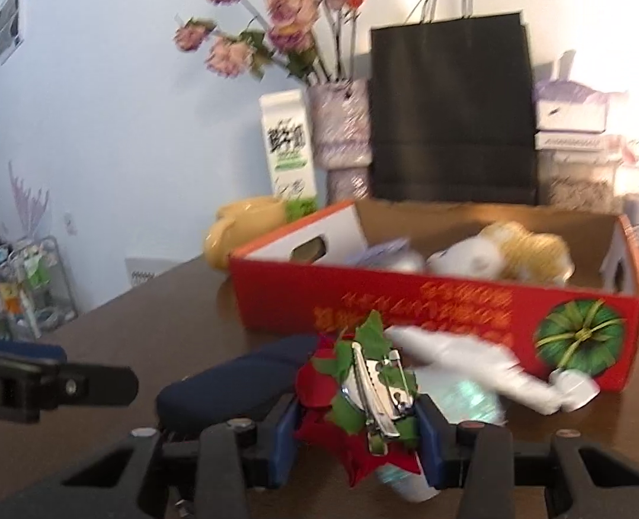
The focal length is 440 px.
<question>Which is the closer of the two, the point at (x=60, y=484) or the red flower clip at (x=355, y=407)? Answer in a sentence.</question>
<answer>The point at (x=60, y=484) is closer to the camera.</answer>
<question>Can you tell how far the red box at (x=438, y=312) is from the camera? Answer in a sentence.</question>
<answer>That's 28.7 centimetres.</answer>
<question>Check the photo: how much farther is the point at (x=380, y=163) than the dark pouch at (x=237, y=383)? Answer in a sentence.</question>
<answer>It's 47.9 centimetres farther away.</answer>
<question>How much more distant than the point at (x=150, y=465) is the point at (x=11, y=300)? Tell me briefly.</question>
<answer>153.5 centimetres, approximately.</answer>
